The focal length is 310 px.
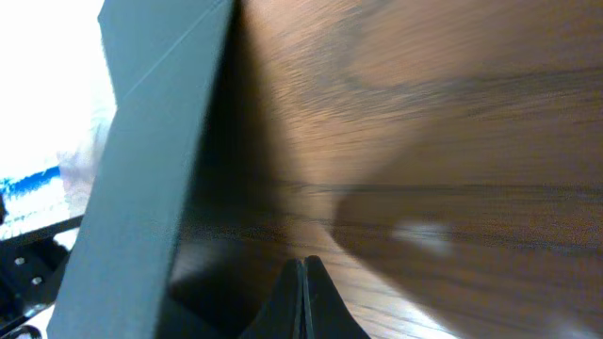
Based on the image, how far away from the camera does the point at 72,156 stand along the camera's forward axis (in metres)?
0.54

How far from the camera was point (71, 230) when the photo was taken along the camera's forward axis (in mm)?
263

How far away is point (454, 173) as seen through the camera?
72 millimetres

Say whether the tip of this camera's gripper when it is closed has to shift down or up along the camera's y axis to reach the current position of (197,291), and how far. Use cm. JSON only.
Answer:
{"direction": "down", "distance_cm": 5.0}

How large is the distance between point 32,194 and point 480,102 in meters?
1.00

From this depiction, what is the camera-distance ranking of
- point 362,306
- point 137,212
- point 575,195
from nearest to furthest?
1. point 575,195
2. point 362,306
3. point 137,212

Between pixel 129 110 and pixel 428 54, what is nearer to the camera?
pixel 428 54

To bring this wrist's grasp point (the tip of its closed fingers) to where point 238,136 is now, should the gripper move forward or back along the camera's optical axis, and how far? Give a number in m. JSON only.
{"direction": "forward", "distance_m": 0.041}

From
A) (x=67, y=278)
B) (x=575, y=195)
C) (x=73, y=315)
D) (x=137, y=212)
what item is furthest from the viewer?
(x=67, y=278)

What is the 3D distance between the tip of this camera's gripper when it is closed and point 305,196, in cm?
3.0

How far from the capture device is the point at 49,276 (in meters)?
0.26

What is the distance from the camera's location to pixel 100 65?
0.28m

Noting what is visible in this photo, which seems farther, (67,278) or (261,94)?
(67,278)

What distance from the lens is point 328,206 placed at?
10.4cm

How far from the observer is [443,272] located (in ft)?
0.26

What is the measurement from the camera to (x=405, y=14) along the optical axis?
0.07 meters

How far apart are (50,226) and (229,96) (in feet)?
0.78

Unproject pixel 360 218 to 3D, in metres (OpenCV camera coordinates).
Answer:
(0.019, 0.016, 0.095)

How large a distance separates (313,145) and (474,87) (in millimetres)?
51

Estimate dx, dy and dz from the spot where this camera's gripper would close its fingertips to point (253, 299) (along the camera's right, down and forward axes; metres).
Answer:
(-0.022, 0.032, 0.059)

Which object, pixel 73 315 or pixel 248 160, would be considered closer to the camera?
pixel 248 160

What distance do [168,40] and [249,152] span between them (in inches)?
3.40

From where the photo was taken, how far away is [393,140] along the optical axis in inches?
3.22

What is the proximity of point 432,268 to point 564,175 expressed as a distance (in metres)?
0.04

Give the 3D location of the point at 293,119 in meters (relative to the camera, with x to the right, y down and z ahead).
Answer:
(-0.002, -0.017, 0.108)

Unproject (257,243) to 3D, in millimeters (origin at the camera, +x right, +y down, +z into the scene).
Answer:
(-19, 35, 141)

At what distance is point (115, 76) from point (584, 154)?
28.8 centimetres
